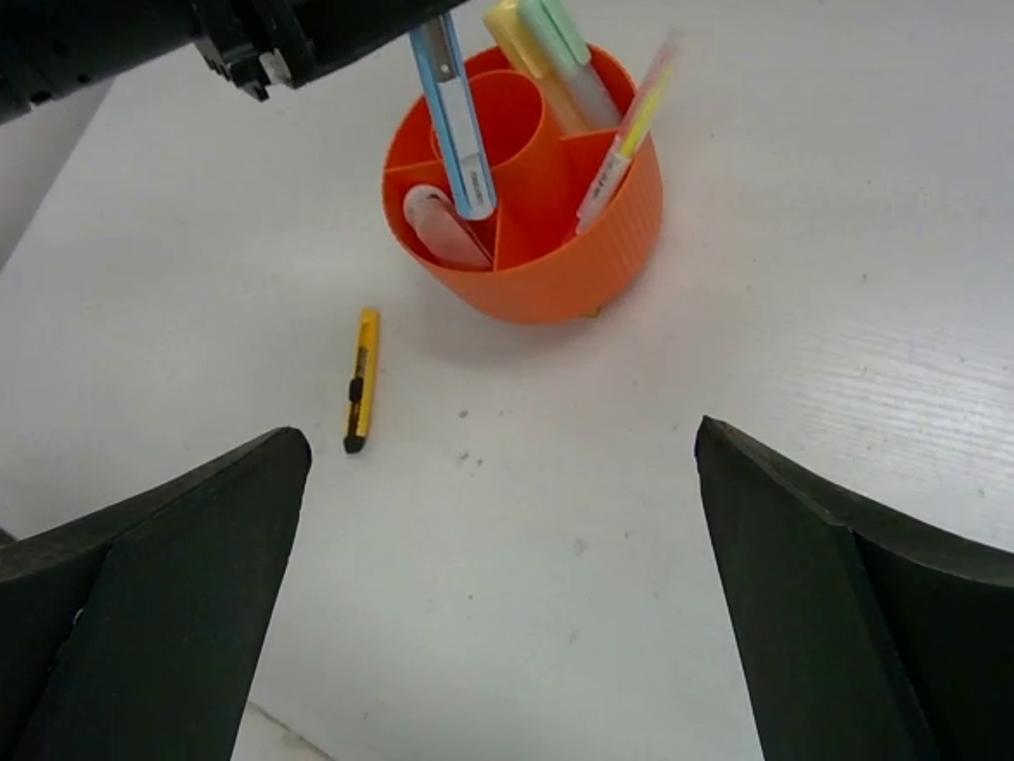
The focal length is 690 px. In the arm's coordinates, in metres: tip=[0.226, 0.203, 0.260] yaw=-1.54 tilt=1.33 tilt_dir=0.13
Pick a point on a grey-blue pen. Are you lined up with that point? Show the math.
Grey-blue pen: at (452, 123)
Spot straight below the gripper: (678, 569)
Gap right in the image ≈ -0.047 m
Gap up in the image ≈ 0.158 m
Image right, in the arm's axes = (cos(yaw), sin(yaw)) = (cos(-1.54), sin(-1.54)) = (0.031, -1.000)
Image up, in the arm's axes = (-sin(yaw), cos(yaw)) = (1.000, 0.031)
Move = gap right * image right + gap up * image up = -0.047 * (0.031, -1.000) + 0.158 * (1.000, 0.031) = (0.157, 0.052) m
Target = tip + move = (0.226, 0.203) + (0.157, 0.052) = (0.383, 0.255) m
Distance to move = sqrt(0.157^2 + 0.052^2) = 0.165 m
Lined up (within 0.02 m)? 0.165 >= 0.02, so no
